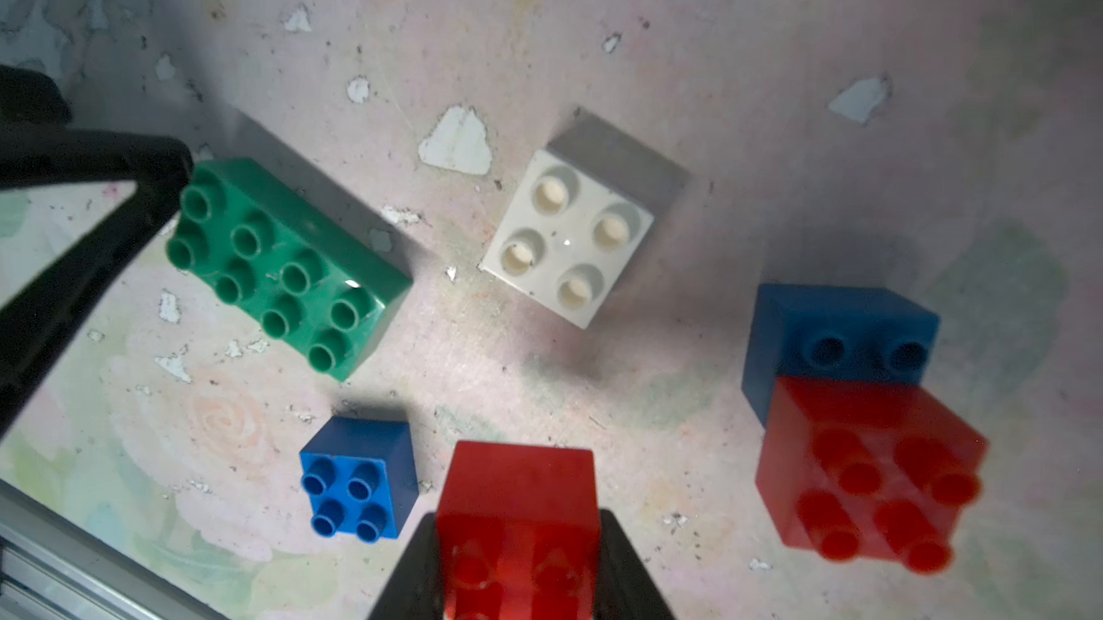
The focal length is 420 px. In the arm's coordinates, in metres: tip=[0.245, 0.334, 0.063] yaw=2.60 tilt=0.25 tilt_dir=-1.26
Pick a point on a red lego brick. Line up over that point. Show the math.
Red lego brick: at (871, 459)
Spot straight below the gripper: (506, 524)
Error right in the picture: about 0.071 m
Error up in the picture: about 0.022 m
Picture right, in the arm's axes = (cos(yaw), sin(yaw)) = (cos(2.60), sin(2.60)) = (-0.857, 0.516)
Picture up, in the arm's axes = (-sin(yaw), cos(yaw)) = (-0.516, -0.857)
Move = error right * picture right + error up * picture up = 0.071 * (-0.857, 0.516) + 0.022 * (-0.516, -0.857) = (-0.072, 0.018) m
Target = tip + move = (0.245, 0.334) + (-0.072, 0.018) = (0.173, 0.352) m
Length of the move = sqrt((-0.072)^2 + 0.018^2) = 0.074 m
Already lined up (within 0.02 m)? 0.074 >= 0.02, so no
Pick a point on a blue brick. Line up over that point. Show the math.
Blue brick: at (357, 459)
Spot straight below the gripper: (506, 524)
Error right in the picture: about -0.057 m
Error up in the picture: about -0.017 m (measured in the arm's xy plane; from this camera angle, the point appears above the landing spot)
Picture right, in the arm's axes = (cos(yaw), sin(yaw)) = (cos(2.60), sin(2.60)) = (-0.857, 0.516)
Picture up, in the arm's axes = (-sin(yaw), cos(yaw)) = (-0.516, -0.857)
Move = error right * picture right + error up * picture up = -0.057 * (-0.857, 0.516) + (-0.017) * (-0.516, -0.857) = (0.058, -0.015) m
Target = tip + move = (0.245, 0.334) + (0.058, -0.015) = (0.303, 0.319) m
Length of the move = sqrt(0.058^2 + (-0.015)^2) = 0.060 m
Already lined up (within 0.02 m)? 0.060 >= 0.02, so no
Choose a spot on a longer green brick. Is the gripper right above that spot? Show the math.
Longer green brick: at (270, 253)
Spot straight below the gripper: (506, 524)
Error right in the picture: about -0.076 m
Error up in the picture: about 0.047 m
Picture right, in the arm's axes = (cos(yaw), sin(yaw)) = (cos(2.60), sin(2.60)) = (-0.857, 0.516)
Picture up, in the arm's axes = (-sin(yaw), cos(yaw)) = (-0.516, -0.857)
Move = error right * picture right + error up * picture up = -0.076 * (-0.857, 0.516) + 0.047 * (-0.516, -0.857) = (0.041, -0.079) m
Target = tip + move = (0.245, 0.334) + (0.041, -0.079) = (0.286, 0.255) m
Length of the move = sqrt(0.041^2 + (-0.079)^2) = 0.089 m
Lined up (within 0.02 m)? 0.089 >= 0.02, so no
